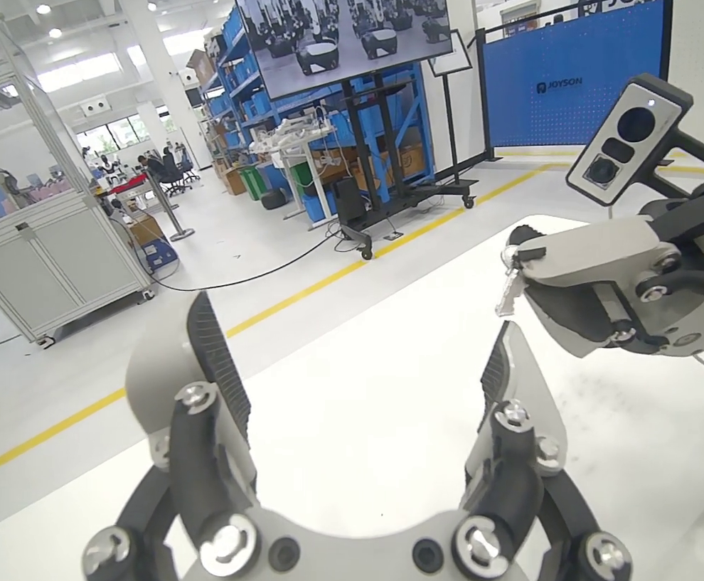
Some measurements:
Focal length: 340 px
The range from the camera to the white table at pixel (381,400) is 37.4cm.
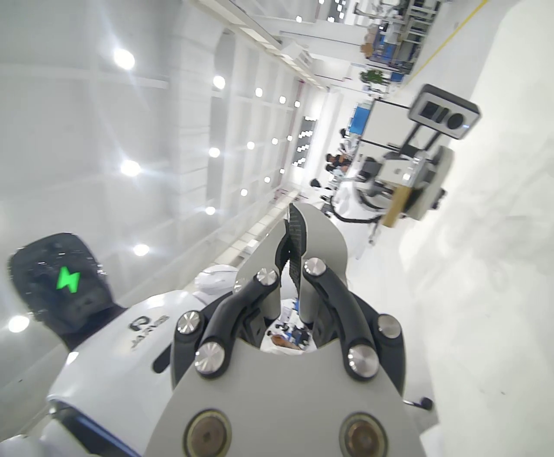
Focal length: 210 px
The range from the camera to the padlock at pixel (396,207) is 23.5cm.
